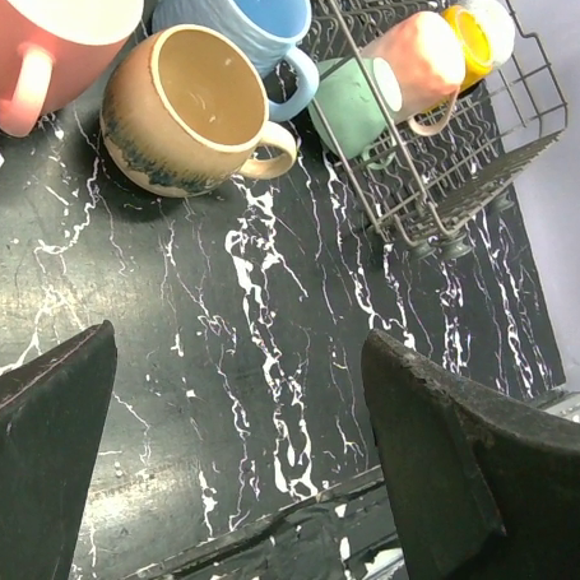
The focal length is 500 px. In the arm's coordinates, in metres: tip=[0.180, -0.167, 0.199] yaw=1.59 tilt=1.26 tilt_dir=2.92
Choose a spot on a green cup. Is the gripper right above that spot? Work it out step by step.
Green cup: pixel (346, 98)
Going straight down, the gripper lands at: (49, 386)
Error right in the image ≈ 0.204 m
Error up in the image ≈ 0.254 m
Image right, in the arm's axes = (cos(yaw), sin(yaw)) = (cos(1.59), sin(1.59)) = (-0.019, 1.000)
Image up, in the arm's axes = (-sin(yaw), cos(yaw)) = (-1.000, -0.019)
Move = error right * image right + error up * image up = 0.204 * (-0.019, 1.000) + 0.254 * (-1.000, -0.019) = (-0.258, 0.199) m
Goal = tip + move = (0.180, -0.167) + (-0.258, 0.199) = (-0.078, 0.032) m
Length of the move = sqrt((-0.258)^2 + 0.199^2) = 0.326 m
Lined up (within 0.02 m)? 0.326 >= 0.02, so no
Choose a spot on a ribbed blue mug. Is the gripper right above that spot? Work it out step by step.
Ribbed blue mug: pixel (258, 7)
Going straight down, the gripper lands at: (49, 386)
Error right in the image ≈ 0.112 m
Error up in the image ≈ 0.305 m
Image right, in the arm's axes = (cos(yaw), sin(yaw)) = (cos(1.59), sin(1.59)) = (-0.019, 1.000)
Image up, in the arm's axes = (-sin(yaw), cos(yaw)) = (-1.000, -0.019)
Move = error right * image right + error up * image up = 0.112 * (-0.019, 1.000) + 0.305 * (-1.000, -0.019) = (-0.307, 0.106) m
Goal = tip + move = (0.180, -0.167) + (-0.307, 0.106) = (-0.127, -0.061) m
Length of the move = sqrt((-0.307)^2 + 0.106^2) = 0.325 m
Lined up (within 0.02 m)? 0.325 >= 0.02, so no
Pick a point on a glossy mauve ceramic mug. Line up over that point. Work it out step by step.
Glossy mauve ceramic mug: pixel (42, 28)
Going straight down, the gripper lands at: (49, 386)
Error right in the image ≈ -0.052 m
Error up in the image ≈ 0.152 m
Image right, in the arm's axes = (cos(yaw), sin(yaw)) = (cos(1.59), sin(1.59)) = (-0.019, 1.000)
Image up, in the arm's axes = (-sin(yaw), cos(yaw)) = (-1.000, -0.019)
Move = error right * image right + error up * image up = -0.052 * (-0.019, 1.000) + 0.152 * (-1.000, -0.019) = (-0.151, -0.055) m
Goal = tip + move = (0.180, -0.167) + (-0.151, -0.055) = (0.029, -0.222) m
Length of the move = sqrt((-0.151)^2 + (-0.055)^2) = 0.161 m
Lined up before the move (within 0.02 m)? 0.161 >= 0.02, so no
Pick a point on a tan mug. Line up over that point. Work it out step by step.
Tan mug: pixel (153, 101)
Going straight down, the gripper lands at: (49, 386)
Error right in the image ≈ 0.013 m
Error up in the image ≈ 0.151 m
Image right, in the arm's axes = (cos(yaw), sin(yaw)) = (cos(1.59), sin(1.59)) = (-0.019, 1.000)
Image up, in the arm's axes = (-sin(yaw), cos(yaw)) = (-1.000, -0.019)
Move = error right * image right + error up * image up = 0.013 * (-0.019, 1.000) + 0.151 * (-1.000, -0.019) = (-0.151, 0.010) m
Goal = tip + move = (0.180, -0.167) + (-0.151, 0.010) = (0.029, -0.157) m
Length of the move = sqrt((-0.151)^2 + 0.010^2) = 0.151 m
Lined up before the move (within 0.02 m)? 0.151 >= 0.02, so no
